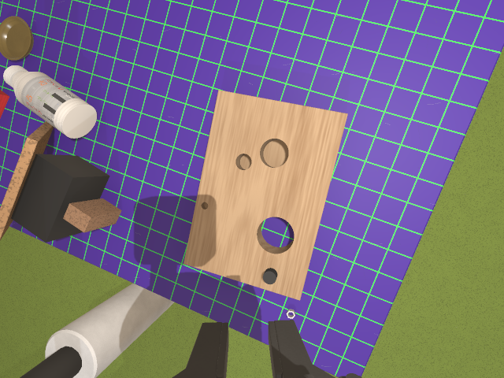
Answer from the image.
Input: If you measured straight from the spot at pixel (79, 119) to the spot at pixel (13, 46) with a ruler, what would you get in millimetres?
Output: 175
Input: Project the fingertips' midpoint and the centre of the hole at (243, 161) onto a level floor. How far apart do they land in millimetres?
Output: 92
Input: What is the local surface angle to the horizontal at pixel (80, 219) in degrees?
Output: 0
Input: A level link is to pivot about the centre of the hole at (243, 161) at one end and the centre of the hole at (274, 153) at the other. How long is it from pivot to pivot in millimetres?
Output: 37
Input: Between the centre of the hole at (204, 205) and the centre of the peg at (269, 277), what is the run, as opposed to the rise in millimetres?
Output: 113
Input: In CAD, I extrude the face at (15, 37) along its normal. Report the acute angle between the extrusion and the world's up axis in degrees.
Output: 0
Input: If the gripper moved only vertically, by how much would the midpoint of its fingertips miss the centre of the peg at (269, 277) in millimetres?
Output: 61
